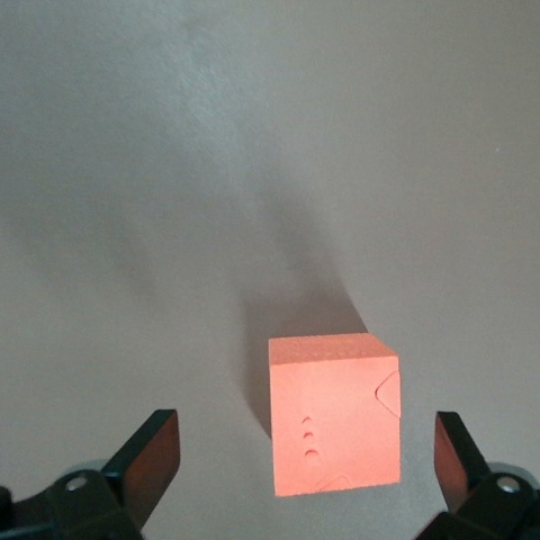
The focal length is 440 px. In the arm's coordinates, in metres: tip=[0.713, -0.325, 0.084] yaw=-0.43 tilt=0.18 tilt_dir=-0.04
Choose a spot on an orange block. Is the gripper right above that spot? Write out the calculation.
Orange block: pixel (334, 383)
Where the gripper would land: (299, 410)
Error right in the image ≈ 0.017 m
Error up in the image ≈ 0.011 m
Image right, in the arm's axes = (cos(yaw), sin(yaw)) = (cos(-0.43), sin(-0.43)) = (0.909, -0.417)
Image up, in the arm's axes = (-sin(yaw), cos(yaw)) = (0.417, 0.909)
Move = error right × image right + error up × image up = 0.017 × (0.909, -0.417) + 0.011 × (0.417, 0.909) = (0.020, 0.003) m
New position = tip + move = (0.713, -0.325) + (0.020, 0.003) = (0.733, -0.322) m
Distance to move = √(0.020² + 0.003²) = 0.02022 m
Lined up (within 0.02 m)? 0.02022 ≥ 0.02, so no
